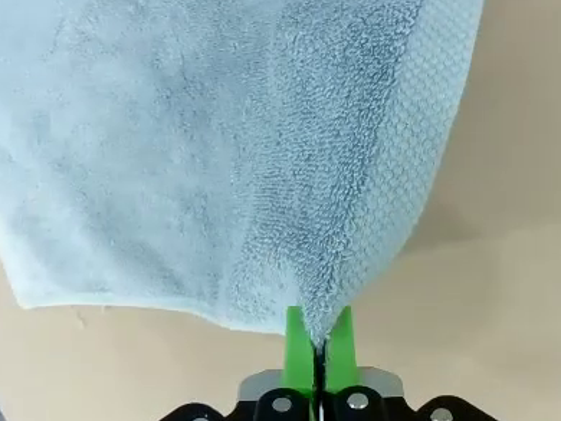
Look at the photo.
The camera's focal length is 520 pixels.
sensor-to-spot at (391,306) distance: 0.261 meters
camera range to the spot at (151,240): 0.290 meters
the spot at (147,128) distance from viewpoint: 0.263 meters
